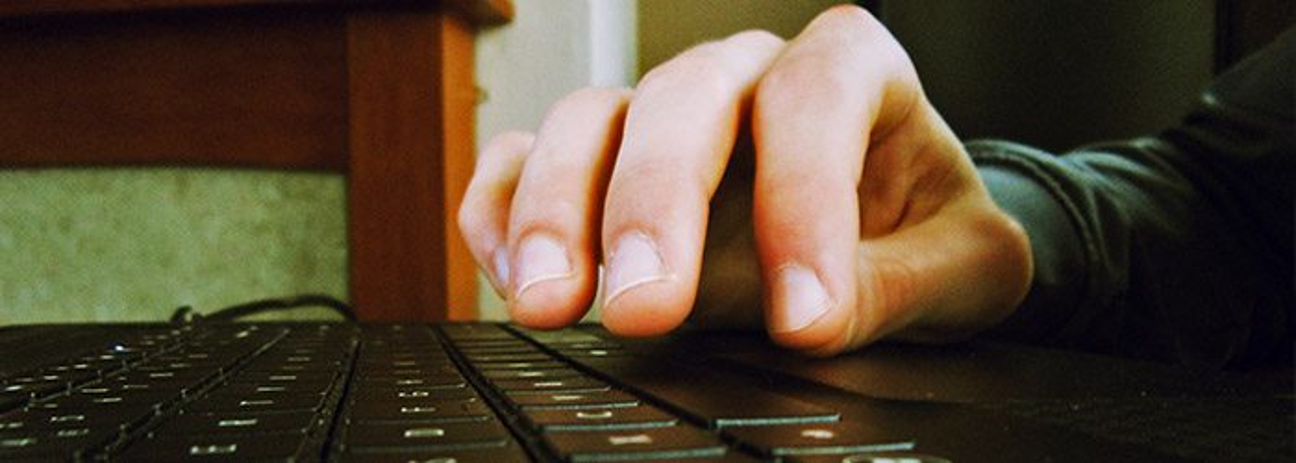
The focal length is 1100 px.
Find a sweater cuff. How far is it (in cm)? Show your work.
Pixel: (1045, 245)
Edge pixels: (1015, 147), (1059, 339)
Apparent size = sqrt((1059 - 1015)**2 + (339 - 147)**2) = 197 px
True size ~ 7.5 cm
Distance from the camera = focal length * true size / apparent size = 1100 * 7.5 / 197 = 41.9 cm
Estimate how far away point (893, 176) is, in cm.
36.9
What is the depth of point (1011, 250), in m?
0.363
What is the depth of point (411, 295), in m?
0.620
